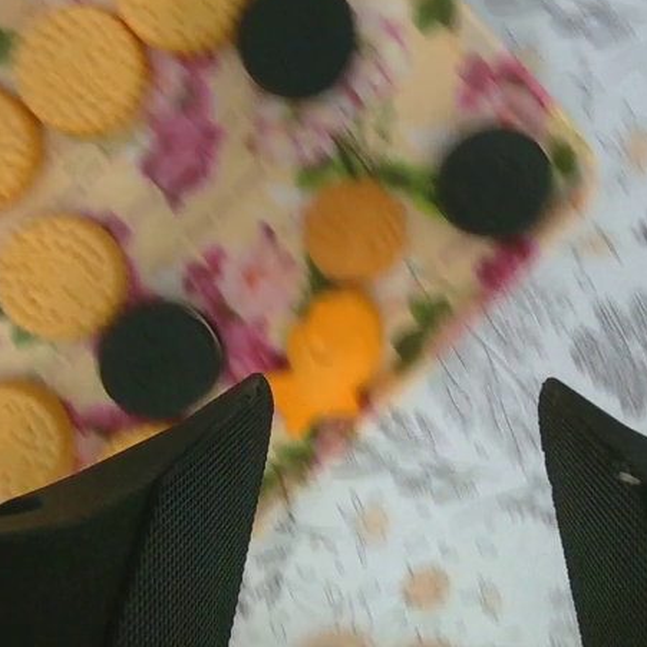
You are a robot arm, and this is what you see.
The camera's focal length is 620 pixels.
If the flowered rectangular tray seen at (195,184) were dragged vertically to the bottom of the photo, would the bottom-left quarter contain it? Yes
Compared with the spot now at the image centre, does the flowered rectangular tray seen at (195,184) slip out of the picture earlier or later when the camera turns left? Later
